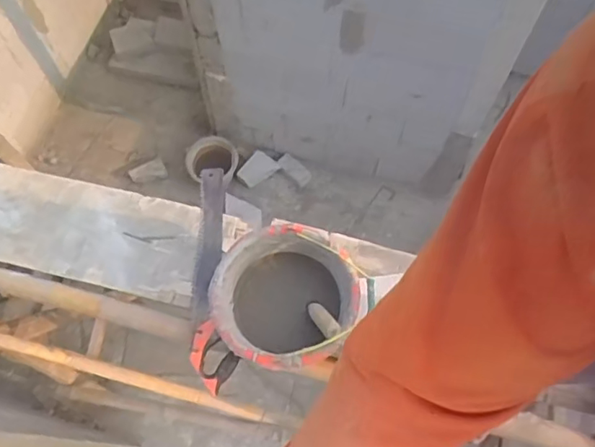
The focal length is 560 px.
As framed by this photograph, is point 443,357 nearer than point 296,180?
Yes

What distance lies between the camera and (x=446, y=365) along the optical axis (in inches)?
12.40

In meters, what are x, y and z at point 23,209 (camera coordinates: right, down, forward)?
(-0.679, -0.036, 1.377)

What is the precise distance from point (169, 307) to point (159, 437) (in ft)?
4.753

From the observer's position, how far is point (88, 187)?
1.395m

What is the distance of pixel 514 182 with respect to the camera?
0.748ft

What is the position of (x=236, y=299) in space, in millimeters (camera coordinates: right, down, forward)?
(-133, 166, 1230)

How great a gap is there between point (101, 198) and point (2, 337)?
0.478m

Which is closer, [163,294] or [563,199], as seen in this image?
[563,199]

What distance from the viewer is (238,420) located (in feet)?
5.855

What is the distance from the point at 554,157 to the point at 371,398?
218mm

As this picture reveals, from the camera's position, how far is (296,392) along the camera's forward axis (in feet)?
7.828

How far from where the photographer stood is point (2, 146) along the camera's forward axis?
151.2 cm

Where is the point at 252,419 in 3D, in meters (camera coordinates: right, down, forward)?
(-0.139, 0.604, 1.734)

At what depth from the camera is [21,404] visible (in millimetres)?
2508

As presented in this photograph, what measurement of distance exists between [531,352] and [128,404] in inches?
77.15

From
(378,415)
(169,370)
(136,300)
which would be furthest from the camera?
(169,370)

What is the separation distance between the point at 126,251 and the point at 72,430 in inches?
53.22

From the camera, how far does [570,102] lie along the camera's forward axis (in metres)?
0.199

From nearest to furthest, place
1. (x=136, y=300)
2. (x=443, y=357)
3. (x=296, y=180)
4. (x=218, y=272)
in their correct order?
1. (x=443, y=357)
2. (x=218, y=272)
3. (x=136, y=300)
4. (x=296, y=180)

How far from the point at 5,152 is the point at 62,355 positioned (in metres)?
0.574

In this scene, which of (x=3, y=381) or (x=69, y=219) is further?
(x=3, y=381)

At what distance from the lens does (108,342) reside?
7.795ft
